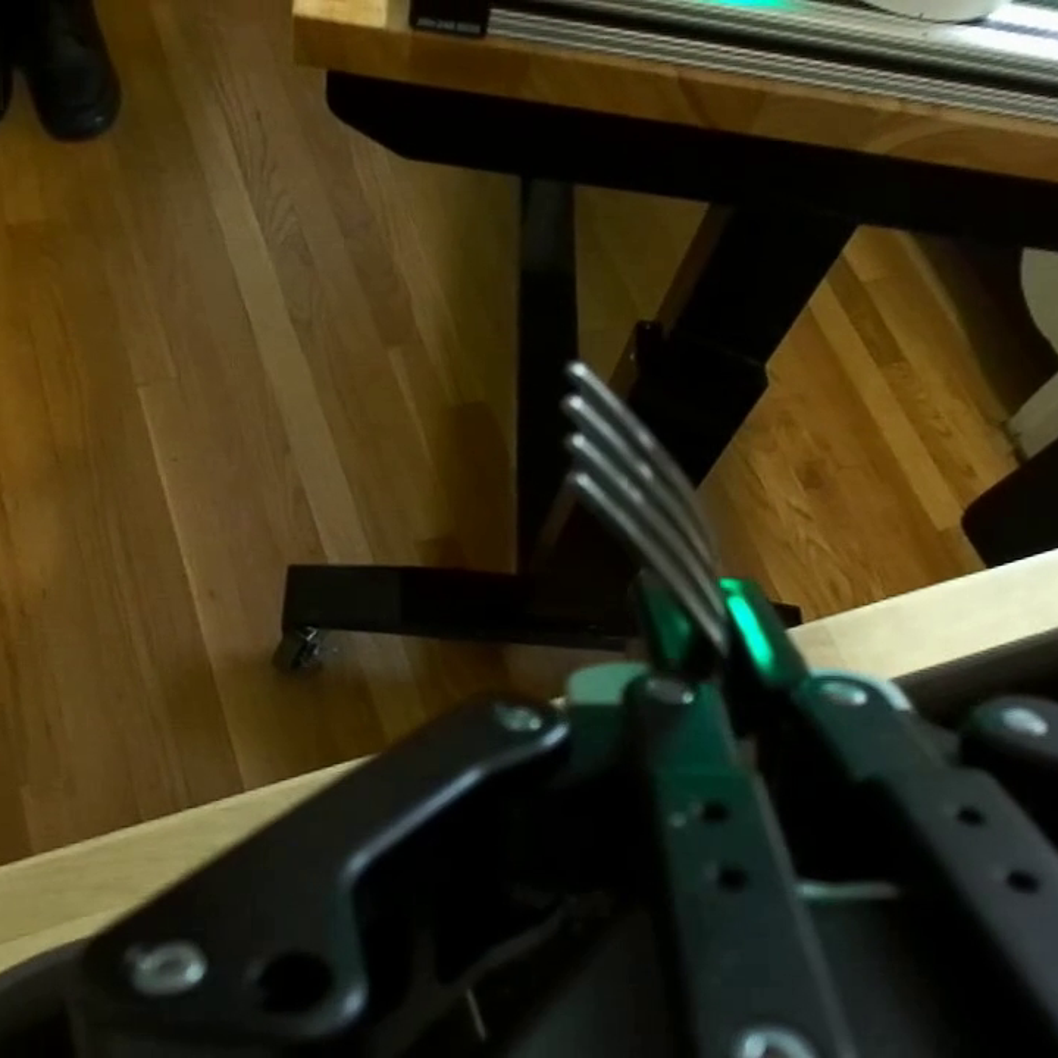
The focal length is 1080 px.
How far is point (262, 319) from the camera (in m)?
1.506
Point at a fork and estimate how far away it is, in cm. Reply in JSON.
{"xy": [638, 475], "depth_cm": 15.4}
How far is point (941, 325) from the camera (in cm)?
170.4
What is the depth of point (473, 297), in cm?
158.1
